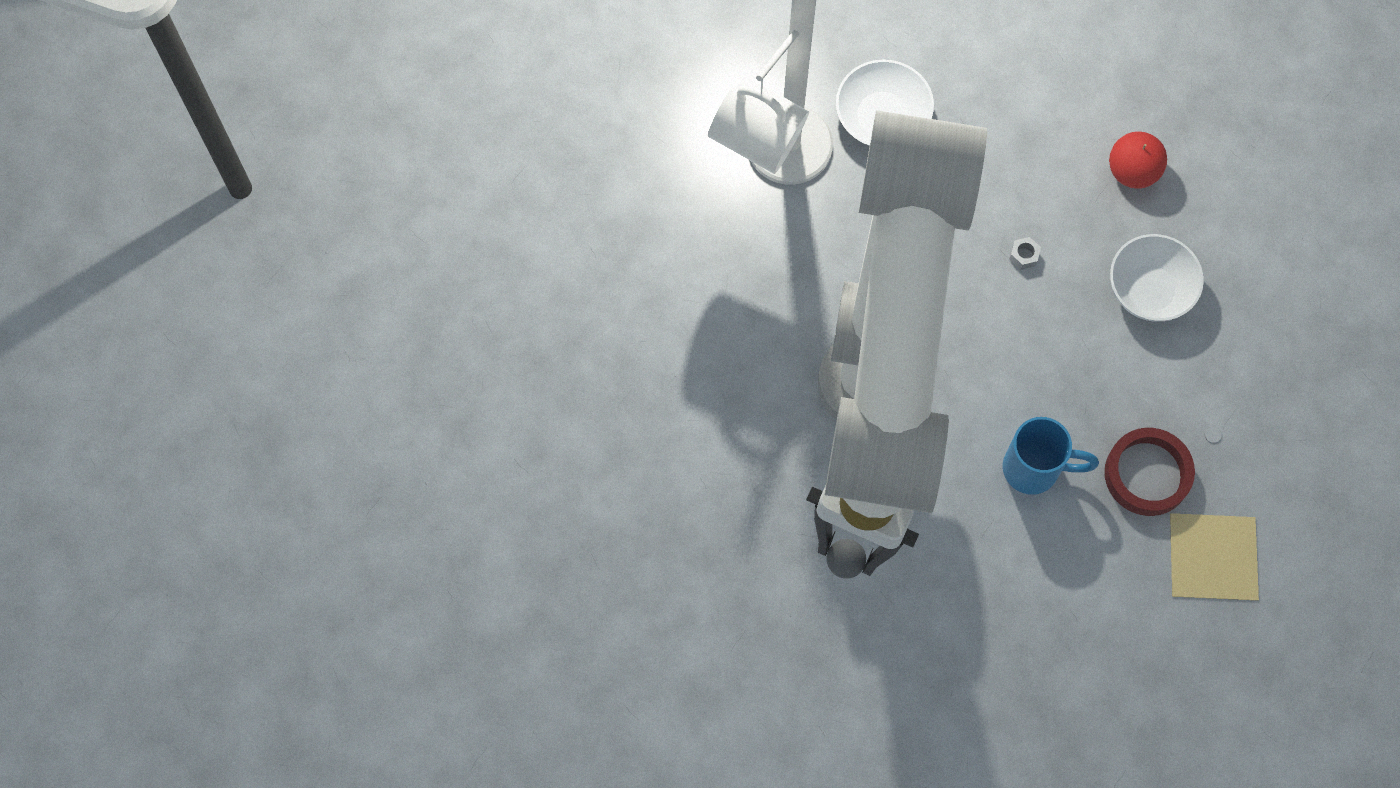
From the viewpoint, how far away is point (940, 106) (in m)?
2.550

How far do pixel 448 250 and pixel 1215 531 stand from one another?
954mm

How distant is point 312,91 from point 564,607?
0.722 metres

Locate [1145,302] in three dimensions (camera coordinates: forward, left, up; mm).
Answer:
(2464, -527, 108)

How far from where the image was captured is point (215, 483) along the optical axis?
7.853ft

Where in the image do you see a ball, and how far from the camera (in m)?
[846, 558], 2.065 m

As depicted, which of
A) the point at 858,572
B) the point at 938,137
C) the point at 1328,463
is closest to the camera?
the point at 938,137

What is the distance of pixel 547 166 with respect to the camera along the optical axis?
2.523m

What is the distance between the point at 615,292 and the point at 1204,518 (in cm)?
73.2

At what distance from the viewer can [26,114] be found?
2544mm

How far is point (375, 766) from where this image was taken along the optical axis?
229.0cm

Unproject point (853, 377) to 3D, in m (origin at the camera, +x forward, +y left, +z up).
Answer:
(2.335, -0.172, 0.019)

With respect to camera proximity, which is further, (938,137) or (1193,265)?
(1193,265)

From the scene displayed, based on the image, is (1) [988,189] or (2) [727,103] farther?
(1) [988,189]

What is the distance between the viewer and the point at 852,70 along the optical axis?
2.527 m

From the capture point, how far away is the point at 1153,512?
237.0cm

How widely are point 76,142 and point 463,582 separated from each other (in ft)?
2.412

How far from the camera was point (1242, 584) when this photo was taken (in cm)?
235.6
